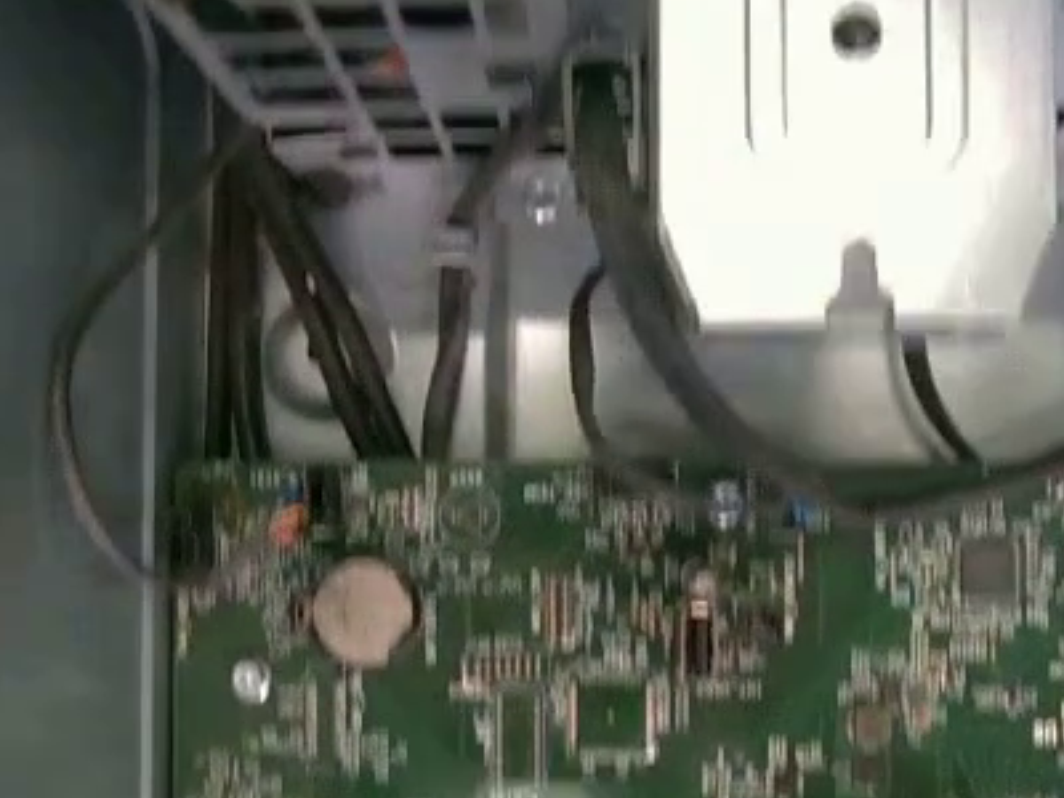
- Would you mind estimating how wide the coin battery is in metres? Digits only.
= 0.020
